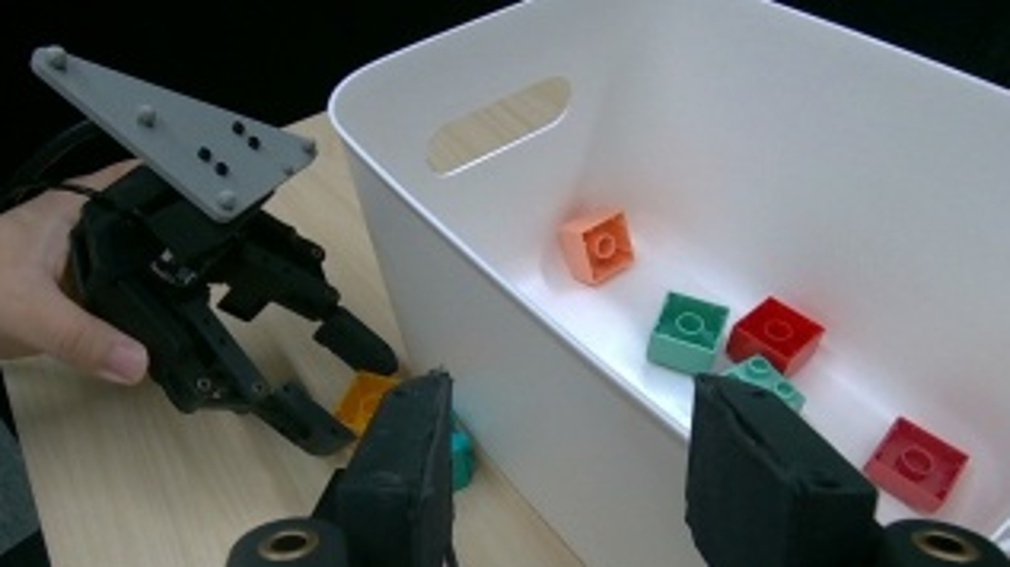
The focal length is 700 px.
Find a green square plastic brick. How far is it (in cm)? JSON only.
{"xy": [689, 329], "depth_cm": 34.4}
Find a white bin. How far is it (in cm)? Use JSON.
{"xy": [833, 179], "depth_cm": 29.7}
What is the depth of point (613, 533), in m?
0.230
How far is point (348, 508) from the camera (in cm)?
7.2
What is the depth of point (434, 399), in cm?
9.2
